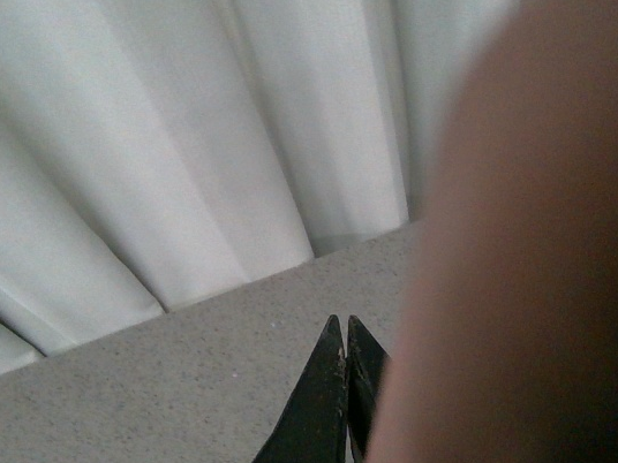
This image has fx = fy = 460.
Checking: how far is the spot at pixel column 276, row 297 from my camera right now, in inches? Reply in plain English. Looking through the camera, the spot at pixel column 276, row 297 is about 18.0 in away.
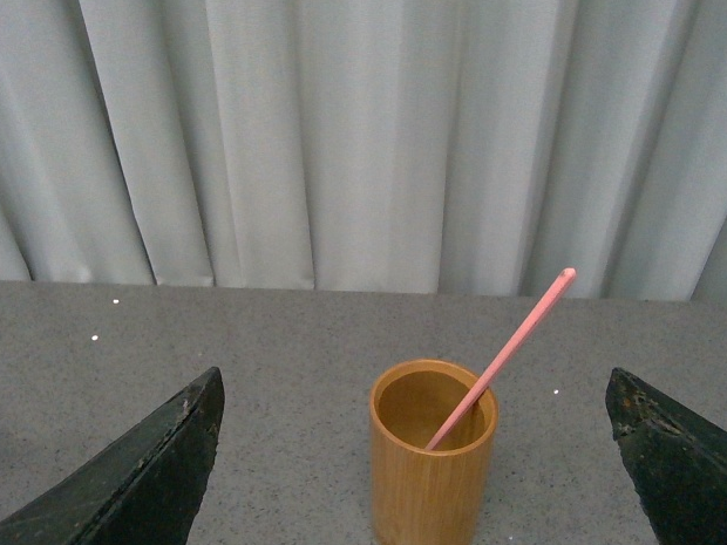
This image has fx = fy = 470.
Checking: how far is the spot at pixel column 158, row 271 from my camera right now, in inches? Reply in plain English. Looking through the camera, the spot at pixel column 158, row 271 is about 25.2 in away.
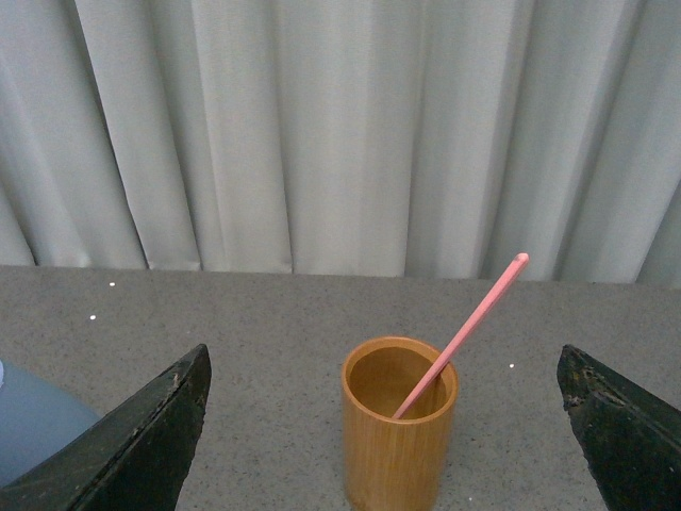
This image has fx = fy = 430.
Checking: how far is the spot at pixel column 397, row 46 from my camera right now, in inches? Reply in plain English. Looking through the camera, the spot at pixel column 397, row 46 is about 19.0 in away.
